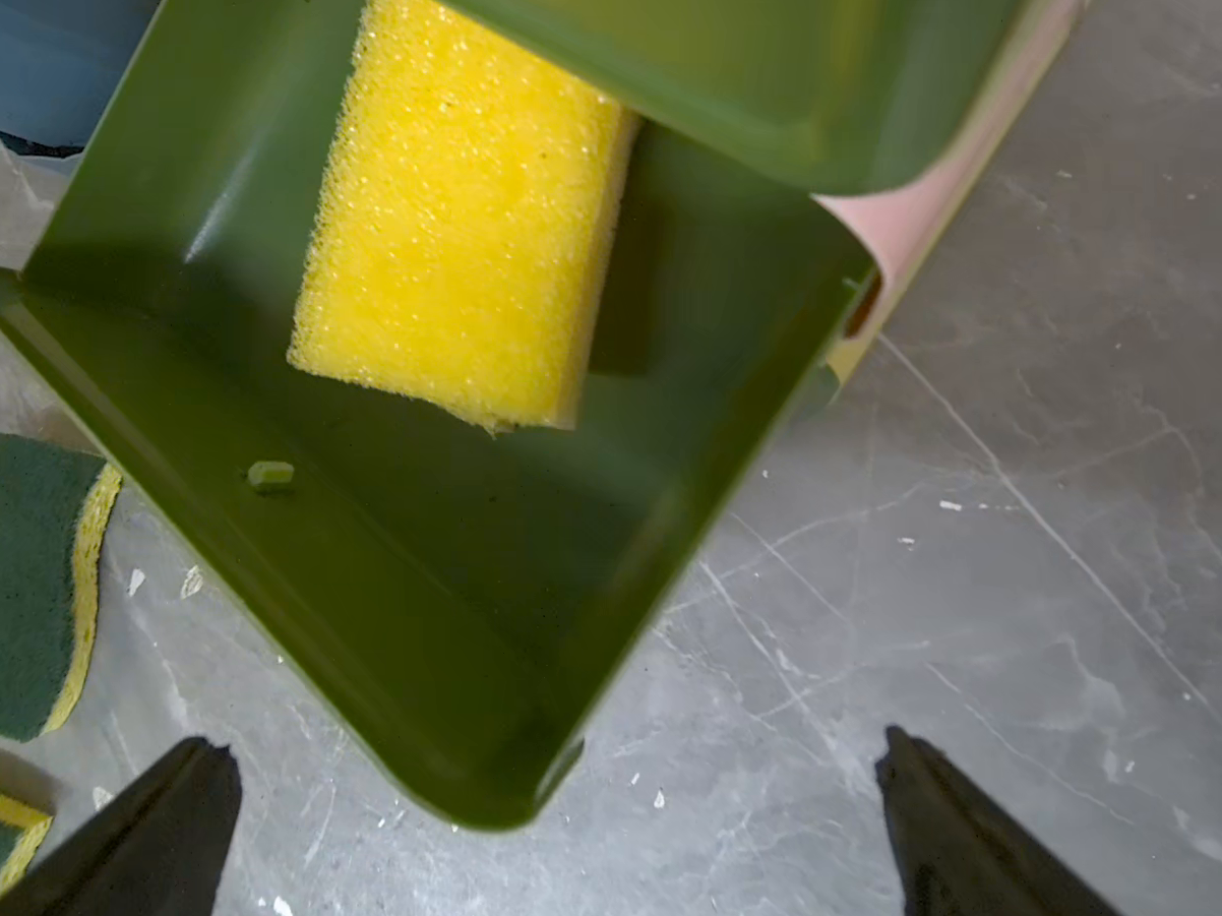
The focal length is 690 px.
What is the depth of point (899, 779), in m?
0.09
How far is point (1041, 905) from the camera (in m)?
0.06
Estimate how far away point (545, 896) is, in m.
0.23
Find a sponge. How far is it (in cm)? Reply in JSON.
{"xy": [451, 285], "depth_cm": 15.6}
